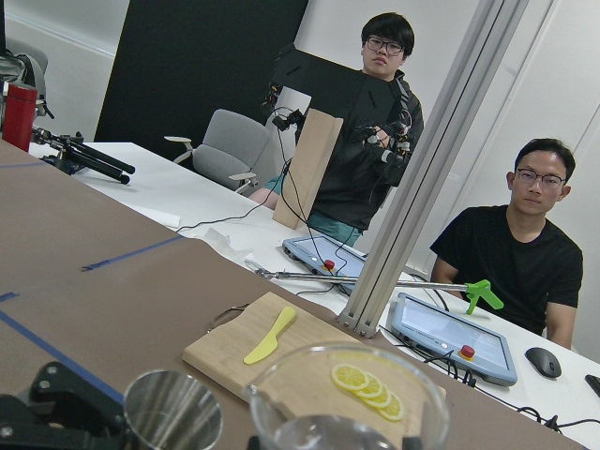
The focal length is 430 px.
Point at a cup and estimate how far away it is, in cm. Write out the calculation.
Position in the image: (172, 412)
Edges: (124, 410), (219, 410)
Size in pixels = 219 - 124 = 95 px
Actual size ≈ 4.5 cm
Distance from the camera = focal length · actual size / size in pixels = 430 · 4.5 / 95 = 20.4 cm
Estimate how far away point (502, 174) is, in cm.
240.1
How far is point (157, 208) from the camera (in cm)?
124.9
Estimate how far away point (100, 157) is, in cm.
127.6
